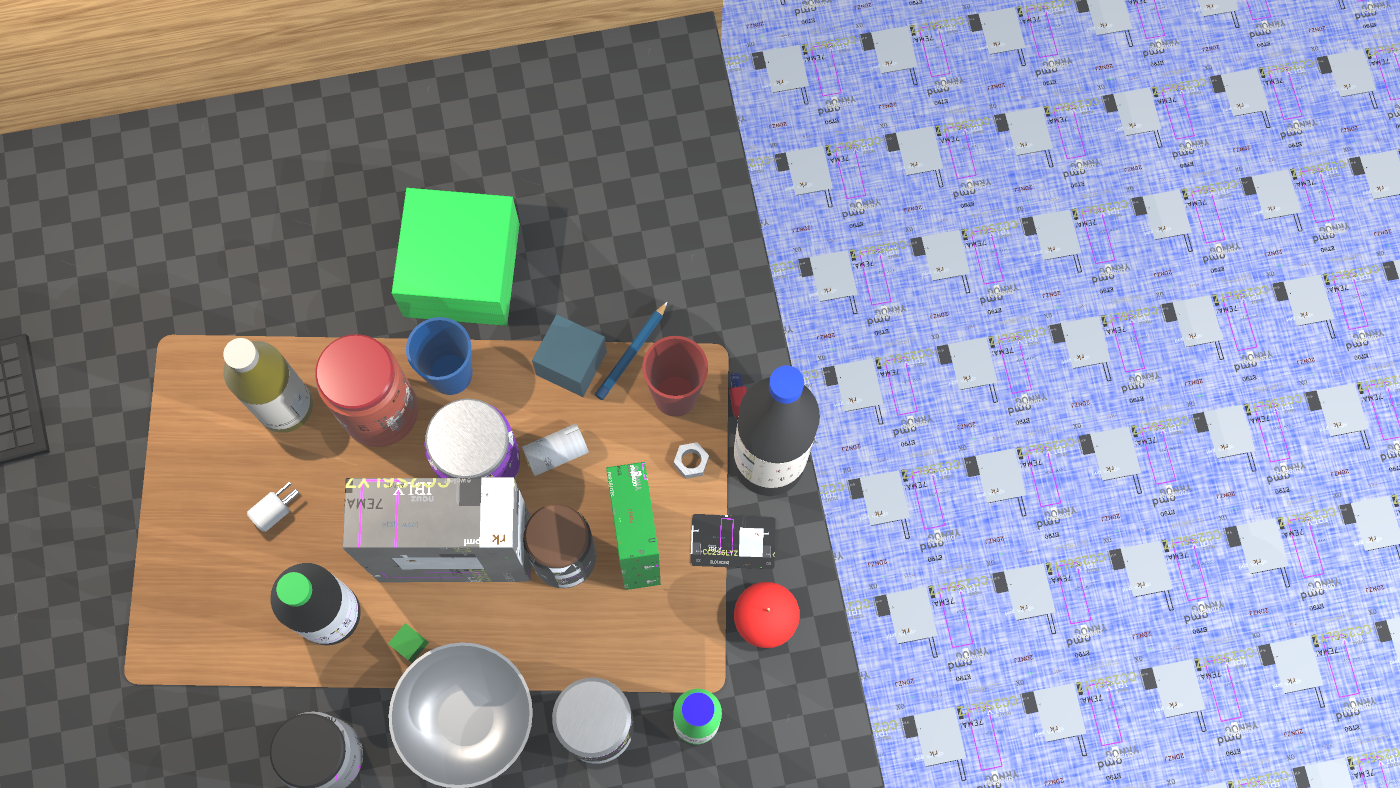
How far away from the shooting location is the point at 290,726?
5.245 feet

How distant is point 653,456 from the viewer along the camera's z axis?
1.766 meters

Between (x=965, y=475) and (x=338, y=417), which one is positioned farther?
(x=965, y=475)

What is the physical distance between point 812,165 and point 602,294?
0.844 meters

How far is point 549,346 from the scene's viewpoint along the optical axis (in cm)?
173.8

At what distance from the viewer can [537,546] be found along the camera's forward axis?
5.296 feet

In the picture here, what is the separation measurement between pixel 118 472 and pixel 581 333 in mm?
501

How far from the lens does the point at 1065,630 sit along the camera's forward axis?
7.855 ft

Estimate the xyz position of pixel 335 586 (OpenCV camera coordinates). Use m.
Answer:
(-0.345, 0.182, 1.608)

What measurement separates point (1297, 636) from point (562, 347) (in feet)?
4.088

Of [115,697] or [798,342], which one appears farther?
[798,342]

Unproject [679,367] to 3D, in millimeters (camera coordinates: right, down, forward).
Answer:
(-21, -27, 1760)

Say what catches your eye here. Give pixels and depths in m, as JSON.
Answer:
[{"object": "pencil", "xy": [630, 353], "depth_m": 1.785}]

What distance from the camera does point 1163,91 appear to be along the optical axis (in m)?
2.616

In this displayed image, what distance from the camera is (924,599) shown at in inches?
94.62

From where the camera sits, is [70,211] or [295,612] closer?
[295,612]

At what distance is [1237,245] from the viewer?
8.368 feet

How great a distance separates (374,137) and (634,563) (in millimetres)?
596
